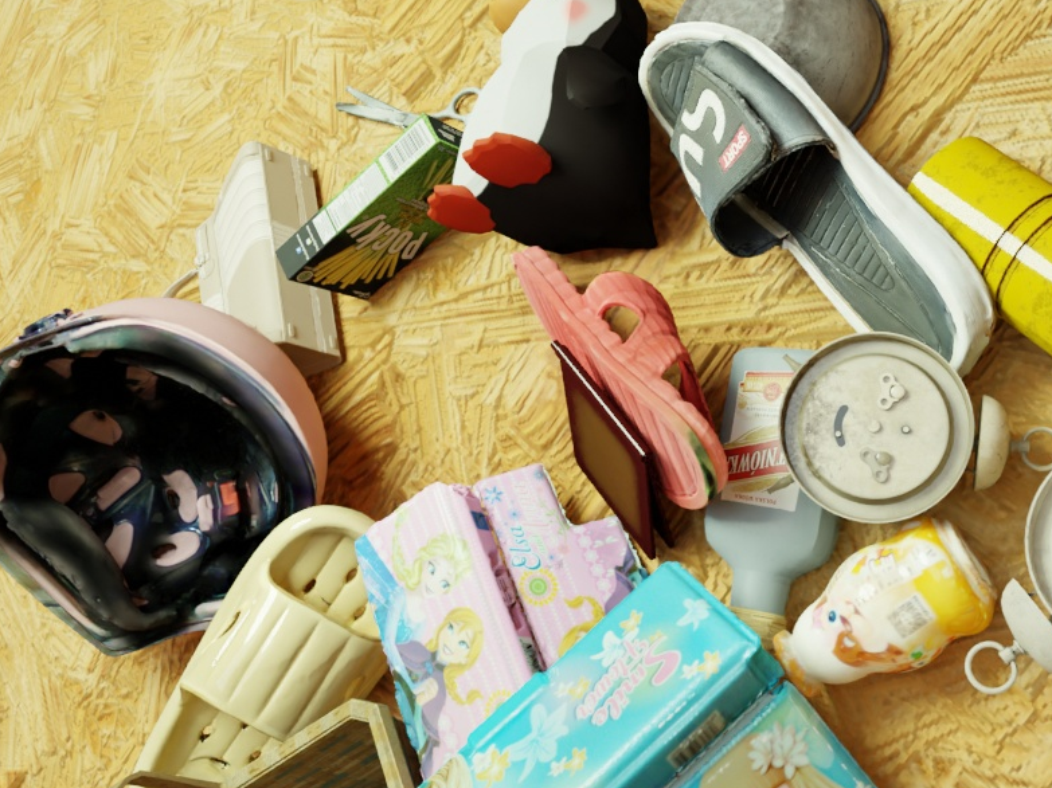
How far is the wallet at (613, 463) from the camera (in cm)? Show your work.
Opposite edges: (554, 342), (655, 557)
Physical span: about 13.3 cm
Span in pixels = sqrt((655 - 554)^2 + (557 - 342)^2) = 238 px
Focal length: about 1230 px
Distance = focal length * physical span / span in pixels = 1230 * 13.3 / 238 = 68.7 cm
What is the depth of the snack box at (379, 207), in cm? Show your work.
Opposite edges: (297, 282), (460, 131)
Physical span: about 15.3 cm
Span in pixels = sqrt((460 - 297)^2 + (282 - 131)^2) = 222 px
Distance = focal length * physical span / span in pixels = 1230 * 15.3 / 222 = 84.8 cm
